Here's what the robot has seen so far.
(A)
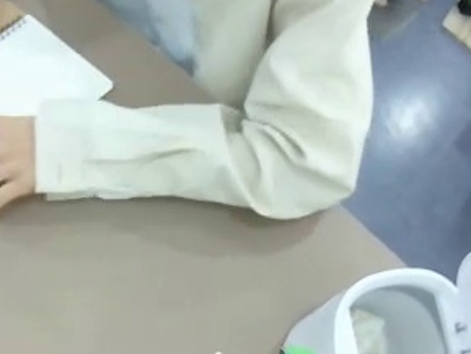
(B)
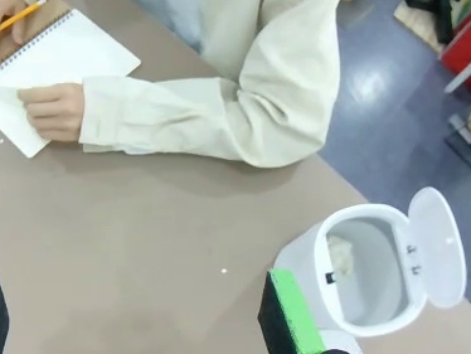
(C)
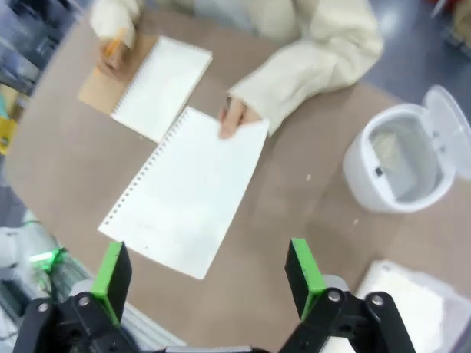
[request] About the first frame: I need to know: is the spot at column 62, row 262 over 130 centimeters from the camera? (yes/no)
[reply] no
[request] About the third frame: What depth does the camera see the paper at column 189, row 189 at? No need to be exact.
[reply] roughly 32 centimeters
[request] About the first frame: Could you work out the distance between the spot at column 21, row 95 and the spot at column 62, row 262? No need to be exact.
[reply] roughly 19 centimeters
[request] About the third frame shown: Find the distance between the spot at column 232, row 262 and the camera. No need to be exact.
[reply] roughly 46 centimeters
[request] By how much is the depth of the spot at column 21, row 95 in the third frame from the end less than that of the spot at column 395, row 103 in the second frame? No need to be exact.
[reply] 126 centimeters
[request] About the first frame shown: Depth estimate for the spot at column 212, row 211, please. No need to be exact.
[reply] roughly 59 centimeters
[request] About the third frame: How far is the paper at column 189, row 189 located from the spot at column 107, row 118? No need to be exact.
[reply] roughly 35 centimeters
